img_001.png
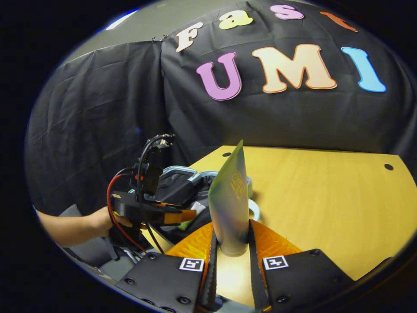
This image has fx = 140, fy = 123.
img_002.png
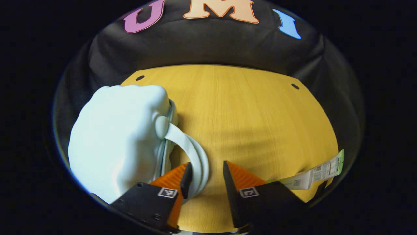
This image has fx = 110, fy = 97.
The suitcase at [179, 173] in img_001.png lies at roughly 66.4 centimeters from the camera.
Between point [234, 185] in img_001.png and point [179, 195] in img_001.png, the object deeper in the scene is point [179, 195] in img_001.png.
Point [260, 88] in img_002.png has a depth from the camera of 32.2 centimeters.
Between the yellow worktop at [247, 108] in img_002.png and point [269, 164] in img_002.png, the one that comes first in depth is point [269, 164] in img_002.png.
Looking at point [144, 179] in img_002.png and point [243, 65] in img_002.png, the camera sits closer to point [144, 179] in img_002.png.
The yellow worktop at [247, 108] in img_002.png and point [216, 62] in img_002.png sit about 33.5 centimeters from each other.
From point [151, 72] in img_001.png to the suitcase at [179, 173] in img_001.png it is 88.6 centimeters.
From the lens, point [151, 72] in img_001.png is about 80.1 centimeters away.
